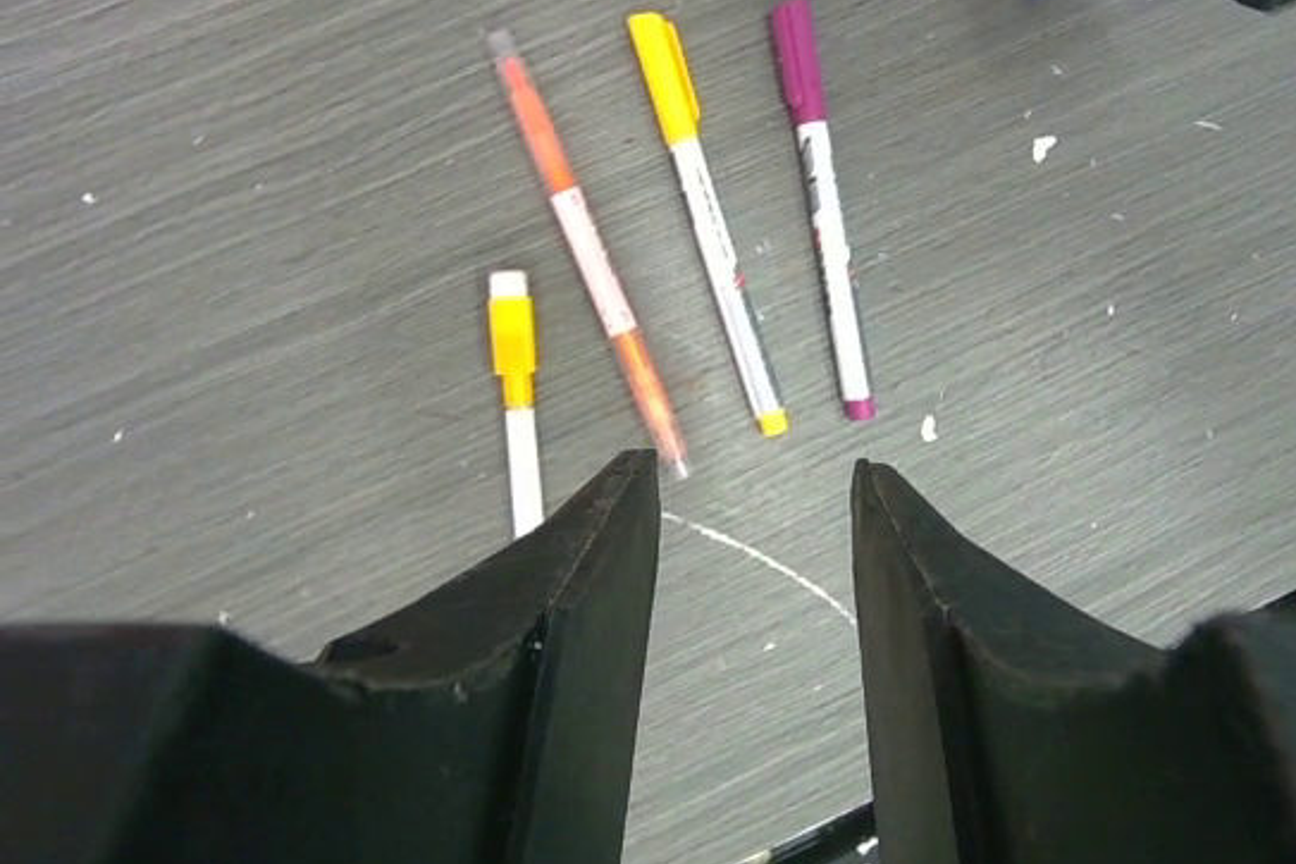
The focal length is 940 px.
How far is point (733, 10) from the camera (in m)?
0.308
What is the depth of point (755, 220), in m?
0.313
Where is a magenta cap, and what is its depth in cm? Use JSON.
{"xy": [793, 17], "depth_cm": 30.0}
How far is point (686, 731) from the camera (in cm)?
31.8
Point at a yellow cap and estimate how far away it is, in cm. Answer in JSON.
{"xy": [659, 51], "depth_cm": 29.5}
